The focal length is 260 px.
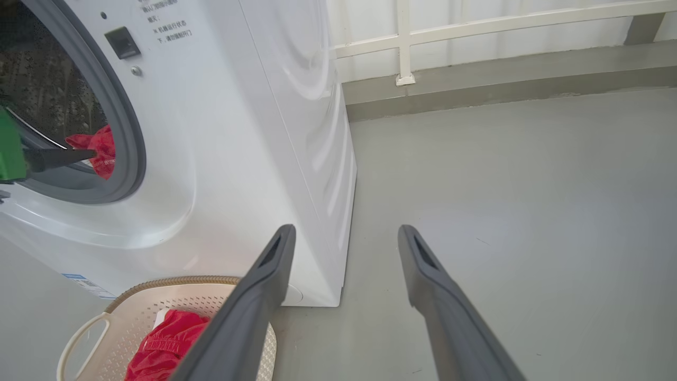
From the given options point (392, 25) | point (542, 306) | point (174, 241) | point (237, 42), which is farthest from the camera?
point (392, 25)

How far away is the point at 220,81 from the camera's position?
0.685 ft

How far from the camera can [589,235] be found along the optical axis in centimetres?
50.7

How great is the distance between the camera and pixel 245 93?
218 mm

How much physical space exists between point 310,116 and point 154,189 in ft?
0.77

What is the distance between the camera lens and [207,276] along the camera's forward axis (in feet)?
1.47

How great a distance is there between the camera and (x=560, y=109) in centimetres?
83.5

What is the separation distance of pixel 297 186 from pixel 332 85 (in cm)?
32.6

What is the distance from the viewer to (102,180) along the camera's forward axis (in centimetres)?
38.3

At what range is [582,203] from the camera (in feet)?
1.85

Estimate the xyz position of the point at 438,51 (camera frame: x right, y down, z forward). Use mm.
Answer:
(429, -679, 1080)

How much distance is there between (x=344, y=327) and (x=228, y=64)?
0.45 meters

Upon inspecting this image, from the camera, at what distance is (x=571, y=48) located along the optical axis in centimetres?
100.9

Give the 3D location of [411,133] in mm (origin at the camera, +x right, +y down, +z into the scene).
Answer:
(264, -277, 918)

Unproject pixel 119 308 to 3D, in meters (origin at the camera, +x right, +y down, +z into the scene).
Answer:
(-0.387, 0.172, 0.451)

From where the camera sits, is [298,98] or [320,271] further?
[320,271]

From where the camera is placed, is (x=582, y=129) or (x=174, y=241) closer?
(x=174, y=241)

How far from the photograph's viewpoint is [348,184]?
2.118 ft

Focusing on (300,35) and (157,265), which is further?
(157,265)

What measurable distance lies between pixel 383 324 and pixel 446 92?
86.0 cm

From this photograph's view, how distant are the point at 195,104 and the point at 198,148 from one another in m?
0.05

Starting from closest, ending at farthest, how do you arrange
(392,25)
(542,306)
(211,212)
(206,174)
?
(206,174) → (211,212) → (542,306) → (392,25)

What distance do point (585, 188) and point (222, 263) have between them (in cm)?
80.0
